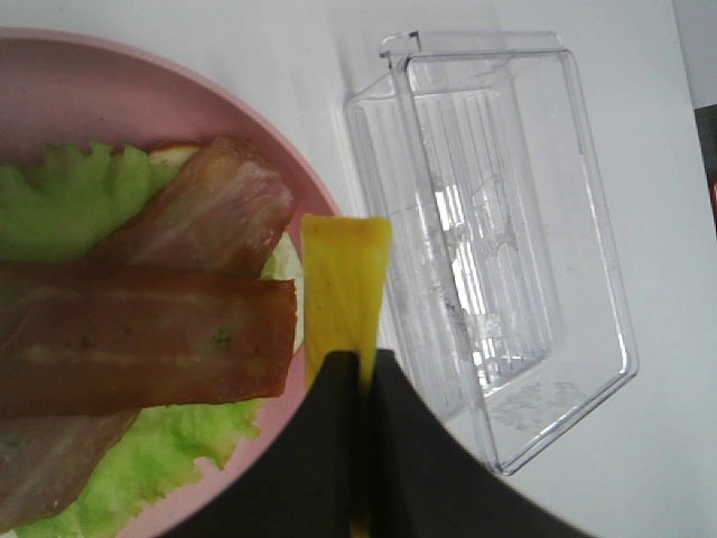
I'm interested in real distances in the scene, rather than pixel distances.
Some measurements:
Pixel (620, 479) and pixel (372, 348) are 369 mm apart.
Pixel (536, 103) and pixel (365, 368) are 303 mm apart.
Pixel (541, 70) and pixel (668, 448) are 322 mm apart.
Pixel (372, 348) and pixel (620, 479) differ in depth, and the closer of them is pixel (372, 348).
